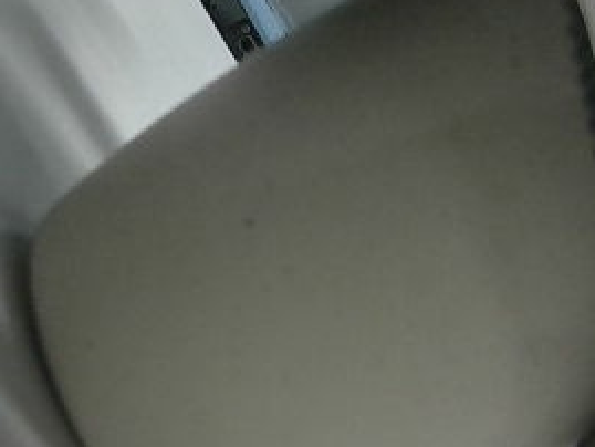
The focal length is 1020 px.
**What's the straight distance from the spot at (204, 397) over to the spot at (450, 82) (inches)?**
1.9

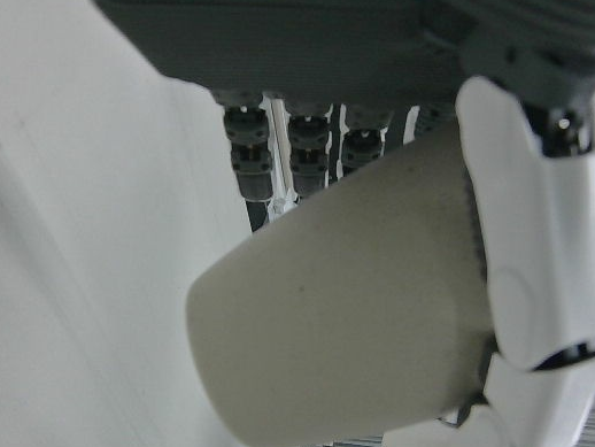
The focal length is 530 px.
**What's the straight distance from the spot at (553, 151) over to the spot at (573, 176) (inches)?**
0.2

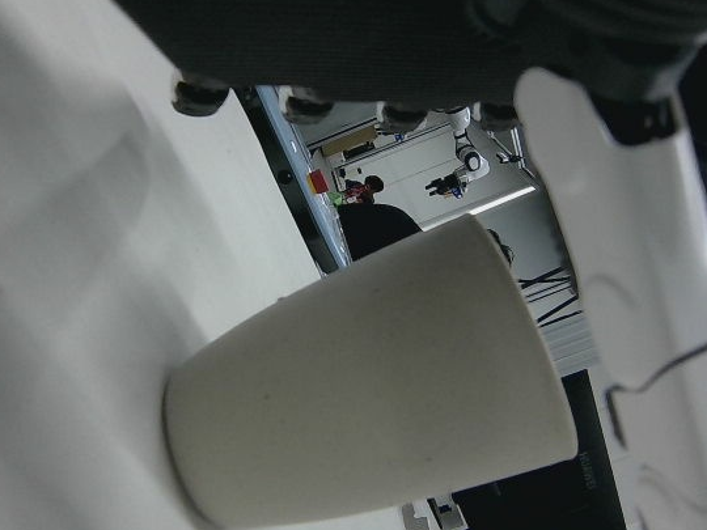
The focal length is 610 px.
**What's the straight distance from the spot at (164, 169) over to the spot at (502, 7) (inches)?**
8.4

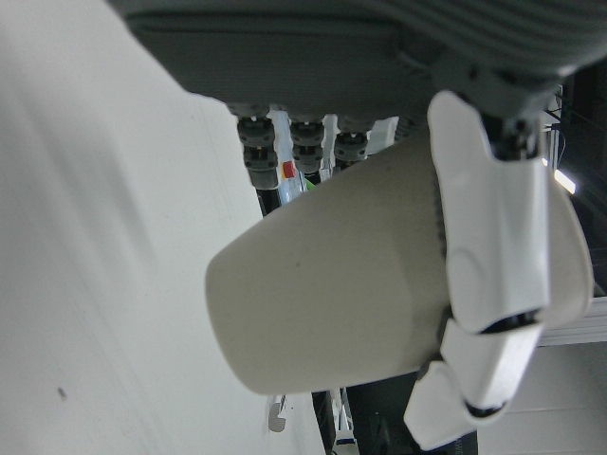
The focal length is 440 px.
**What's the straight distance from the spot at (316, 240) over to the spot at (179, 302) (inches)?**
10.8

